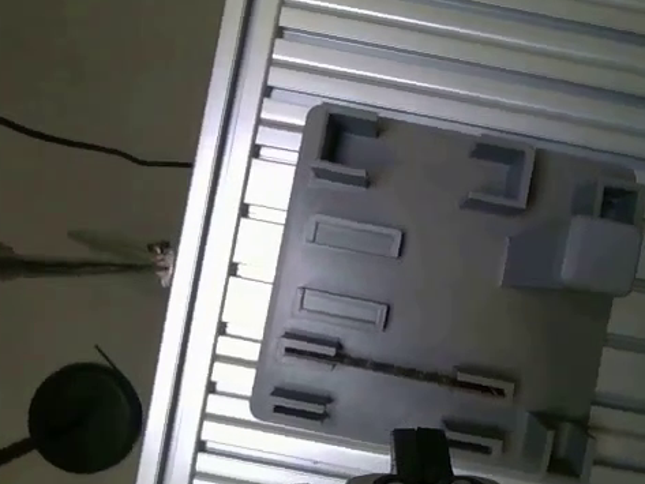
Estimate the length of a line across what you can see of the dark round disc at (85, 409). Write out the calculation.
Physical size ≈ 23.6 cm
Opposite edges: (85, 363), (85, 473)
Size in the image = 473 - 363 = 110 px
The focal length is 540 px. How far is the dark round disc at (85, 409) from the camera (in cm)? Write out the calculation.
Distance from the camera = focal length * physical size / size in the image = 540 * 23.6 / 110 = 115.9 cm
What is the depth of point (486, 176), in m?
0.34
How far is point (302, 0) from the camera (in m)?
0.35
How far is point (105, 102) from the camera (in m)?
1.15
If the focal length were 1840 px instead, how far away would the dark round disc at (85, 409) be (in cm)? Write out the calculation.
Distance from the camera = focal length * physical size / size in the image = 1840 * 23.6 / 110 = 394.8 cm
